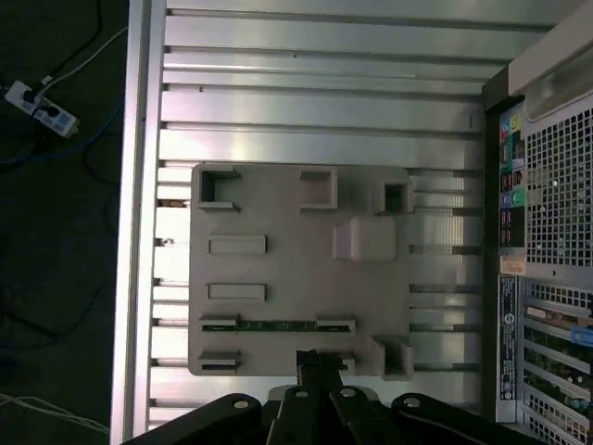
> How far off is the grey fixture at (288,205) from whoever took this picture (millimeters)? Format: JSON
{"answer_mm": 365}
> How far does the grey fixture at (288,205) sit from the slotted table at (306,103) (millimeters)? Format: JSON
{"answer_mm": 108}
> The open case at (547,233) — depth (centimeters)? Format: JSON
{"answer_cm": 29.2}
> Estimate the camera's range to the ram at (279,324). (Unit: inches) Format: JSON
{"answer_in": 14.1}
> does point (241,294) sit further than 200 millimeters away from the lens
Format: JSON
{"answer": true}
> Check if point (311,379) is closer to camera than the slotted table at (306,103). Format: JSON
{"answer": true}
